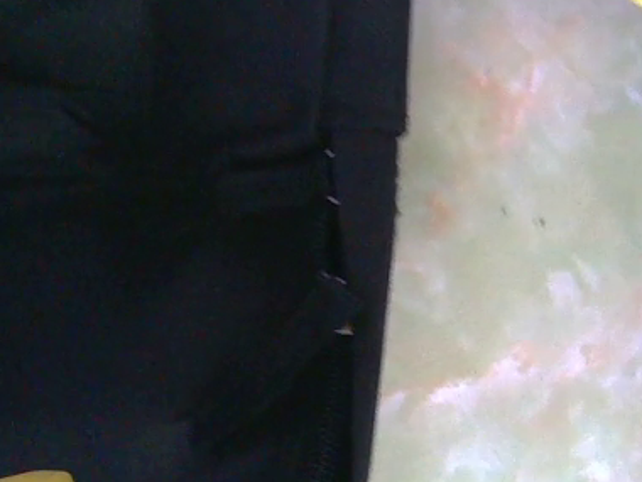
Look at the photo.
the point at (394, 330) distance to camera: 8.0 inches
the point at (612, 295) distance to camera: 9.4 inches
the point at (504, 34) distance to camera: 9.3 inches
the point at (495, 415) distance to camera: 8.4 inches
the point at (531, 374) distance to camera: 8.7 inches
